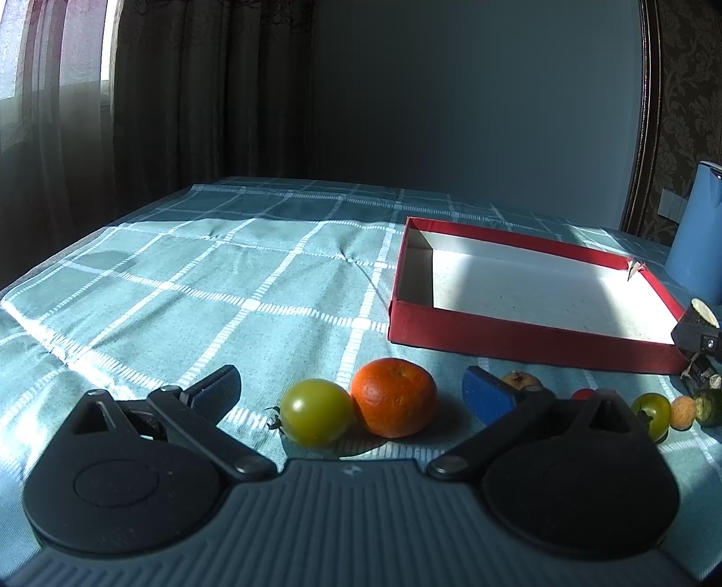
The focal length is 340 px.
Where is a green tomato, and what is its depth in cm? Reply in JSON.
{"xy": [316, 411], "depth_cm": 14.1}
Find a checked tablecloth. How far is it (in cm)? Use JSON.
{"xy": [190, 280], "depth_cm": 28.2}
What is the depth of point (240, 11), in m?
0.717
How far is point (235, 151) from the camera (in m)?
0.950
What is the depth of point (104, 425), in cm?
7.5
